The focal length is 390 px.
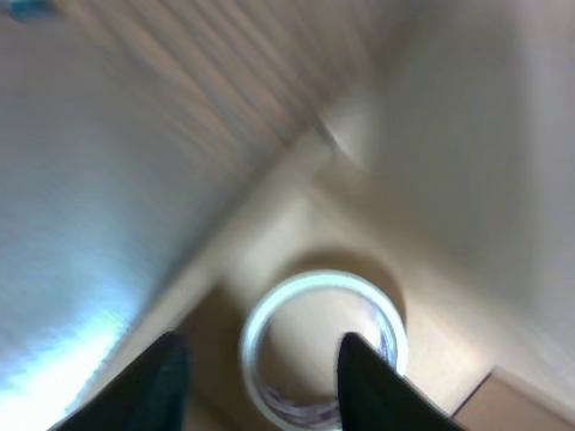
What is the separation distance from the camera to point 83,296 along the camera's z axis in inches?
8.40

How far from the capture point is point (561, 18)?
259 mm

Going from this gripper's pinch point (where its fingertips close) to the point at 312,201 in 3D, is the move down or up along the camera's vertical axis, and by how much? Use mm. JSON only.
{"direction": "up", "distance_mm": 42}

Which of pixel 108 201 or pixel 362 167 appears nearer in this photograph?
pixel 108 201

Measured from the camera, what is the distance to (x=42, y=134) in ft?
0.68

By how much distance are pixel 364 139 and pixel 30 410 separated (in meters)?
0.25

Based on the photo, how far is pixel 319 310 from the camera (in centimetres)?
23.8

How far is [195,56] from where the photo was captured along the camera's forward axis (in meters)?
0.22

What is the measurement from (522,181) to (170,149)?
0.22 metres

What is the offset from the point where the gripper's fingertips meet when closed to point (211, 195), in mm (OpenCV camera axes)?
(-36, -45, 129)

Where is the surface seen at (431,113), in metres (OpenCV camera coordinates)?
(0.089, -0.063, 0.246)

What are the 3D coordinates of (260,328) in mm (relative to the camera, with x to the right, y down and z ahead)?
(-16, 67, 231)

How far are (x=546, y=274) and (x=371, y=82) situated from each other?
0.557 ft

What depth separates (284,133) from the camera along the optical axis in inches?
9.06

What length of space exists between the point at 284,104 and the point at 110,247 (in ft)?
0.43

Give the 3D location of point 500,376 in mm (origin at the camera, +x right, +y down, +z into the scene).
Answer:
(138, 105, 261)

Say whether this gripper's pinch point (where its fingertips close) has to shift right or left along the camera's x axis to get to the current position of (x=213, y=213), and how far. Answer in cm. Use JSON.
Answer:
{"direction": "left", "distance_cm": 3.5}

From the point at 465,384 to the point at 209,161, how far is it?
0.21m

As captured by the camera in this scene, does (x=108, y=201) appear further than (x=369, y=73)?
No

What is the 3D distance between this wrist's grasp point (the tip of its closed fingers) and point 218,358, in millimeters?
146

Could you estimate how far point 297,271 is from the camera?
235 millimetres

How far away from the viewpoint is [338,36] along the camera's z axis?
23.4cm

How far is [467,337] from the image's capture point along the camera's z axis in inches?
10.06

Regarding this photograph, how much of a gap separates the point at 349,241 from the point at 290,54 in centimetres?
11.6
